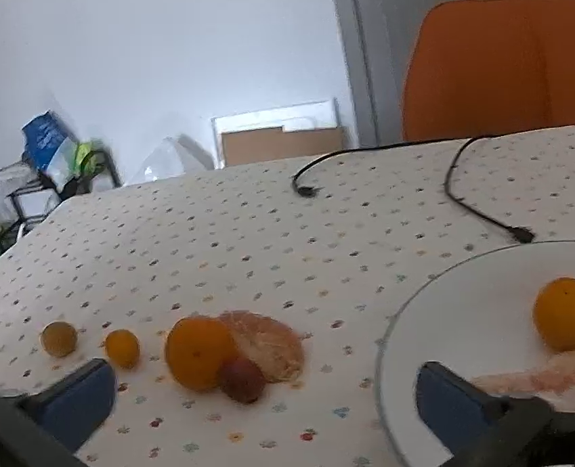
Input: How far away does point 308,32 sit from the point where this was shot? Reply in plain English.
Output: 1698 millimeters.
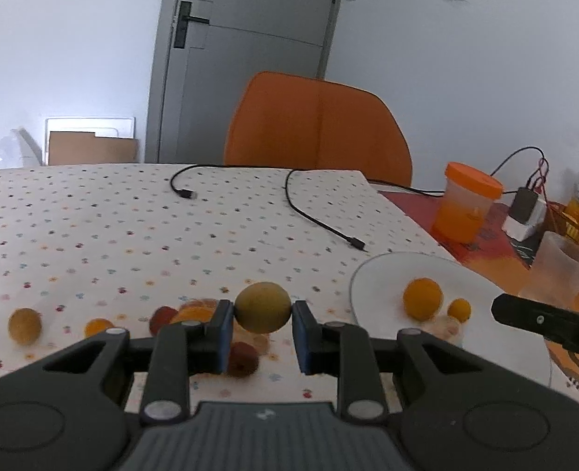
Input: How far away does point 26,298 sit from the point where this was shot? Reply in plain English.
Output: 226 millimeters.
